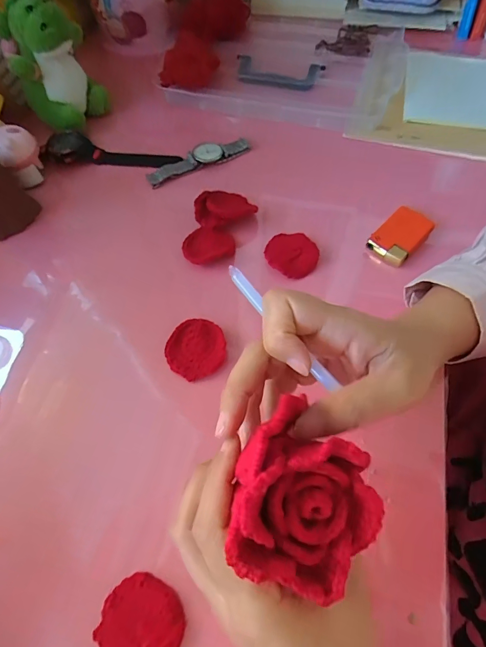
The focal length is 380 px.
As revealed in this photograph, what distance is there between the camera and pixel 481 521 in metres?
0.374

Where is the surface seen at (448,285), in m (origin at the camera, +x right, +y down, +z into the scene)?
(0.145, -0.026, 0.268)

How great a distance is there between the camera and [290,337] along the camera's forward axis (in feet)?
0.617

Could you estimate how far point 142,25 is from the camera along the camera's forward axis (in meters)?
0.501

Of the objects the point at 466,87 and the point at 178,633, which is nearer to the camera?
the point at 178,633

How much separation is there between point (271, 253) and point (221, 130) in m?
0.228

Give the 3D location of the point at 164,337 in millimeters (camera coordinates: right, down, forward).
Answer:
(-186, 32, 905)

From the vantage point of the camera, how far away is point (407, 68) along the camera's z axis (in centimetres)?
47.9

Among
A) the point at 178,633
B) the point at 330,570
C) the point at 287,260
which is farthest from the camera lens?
the point at 287,260

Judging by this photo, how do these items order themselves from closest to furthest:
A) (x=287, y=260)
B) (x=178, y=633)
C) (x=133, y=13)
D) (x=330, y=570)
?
1. (x=330, y=570)
2. (x=178, y=633)
3. (x=287, y=260)
4. (x=133, y=13)

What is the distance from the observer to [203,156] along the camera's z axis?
0.417 metres

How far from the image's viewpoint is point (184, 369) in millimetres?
309

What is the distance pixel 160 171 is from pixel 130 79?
0.778 feet

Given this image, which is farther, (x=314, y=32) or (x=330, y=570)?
(x=314, y=32)

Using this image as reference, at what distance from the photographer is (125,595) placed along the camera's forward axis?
9.47 inches

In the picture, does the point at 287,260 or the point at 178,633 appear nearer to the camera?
the point at 178,633

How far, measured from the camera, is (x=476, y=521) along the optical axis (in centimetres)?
37.8

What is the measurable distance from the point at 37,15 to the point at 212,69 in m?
0.191

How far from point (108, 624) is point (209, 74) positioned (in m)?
0.546

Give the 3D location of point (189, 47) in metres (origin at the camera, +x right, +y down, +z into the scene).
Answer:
(-0.062, -0.320, 0.442)

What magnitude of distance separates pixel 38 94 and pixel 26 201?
0.426 feet

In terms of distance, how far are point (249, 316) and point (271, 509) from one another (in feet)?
2.329

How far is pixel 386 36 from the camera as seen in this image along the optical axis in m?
0.500
